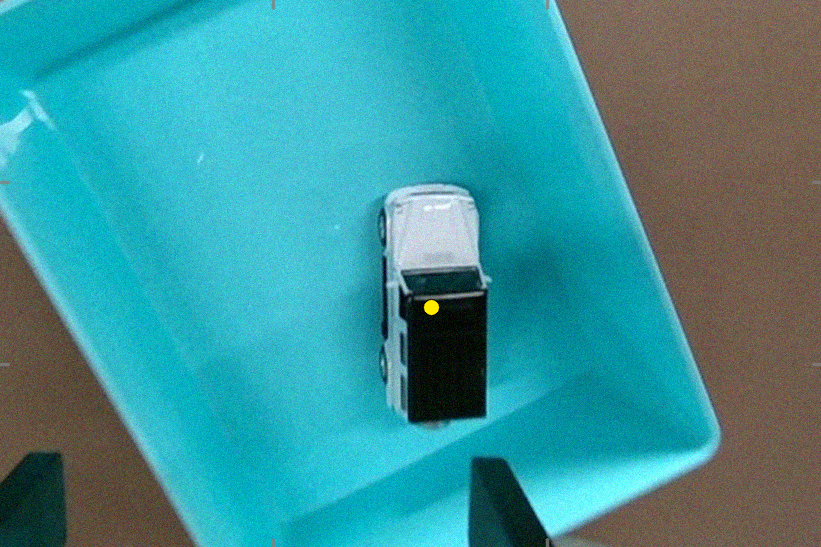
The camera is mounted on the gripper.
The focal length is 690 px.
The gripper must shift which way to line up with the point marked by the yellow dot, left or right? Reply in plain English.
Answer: right
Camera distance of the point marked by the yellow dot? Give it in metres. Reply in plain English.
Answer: Maybe 0.355 m.
